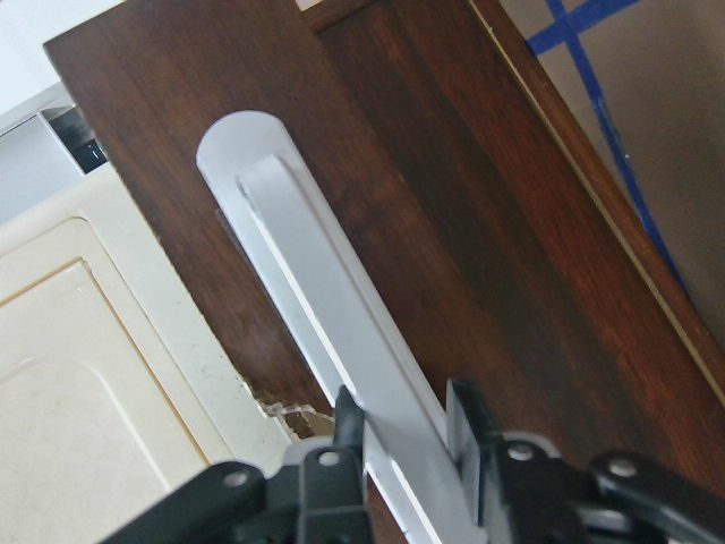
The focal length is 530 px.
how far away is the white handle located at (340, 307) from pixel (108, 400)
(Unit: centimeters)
17.6cm.
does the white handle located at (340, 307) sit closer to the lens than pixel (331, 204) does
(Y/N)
Y.
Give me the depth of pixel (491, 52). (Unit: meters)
0.269m.
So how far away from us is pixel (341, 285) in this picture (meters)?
0.130m.
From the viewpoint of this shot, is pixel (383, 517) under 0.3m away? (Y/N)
Y.
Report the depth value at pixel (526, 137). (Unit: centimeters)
26.8cm.
